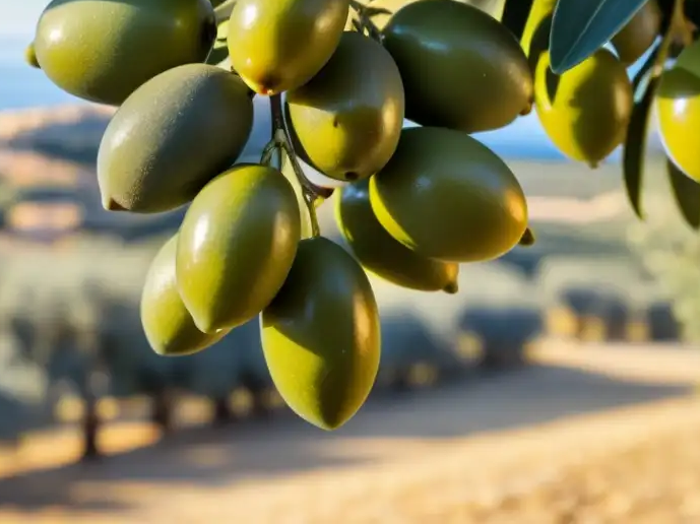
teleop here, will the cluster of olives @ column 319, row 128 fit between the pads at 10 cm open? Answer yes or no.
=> yes
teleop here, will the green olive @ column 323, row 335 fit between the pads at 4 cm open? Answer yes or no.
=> yes
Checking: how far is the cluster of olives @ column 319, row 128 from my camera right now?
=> Depth: 16.9 cm.
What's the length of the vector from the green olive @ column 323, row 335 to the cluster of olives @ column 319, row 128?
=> Straight line: 2.6 cm.
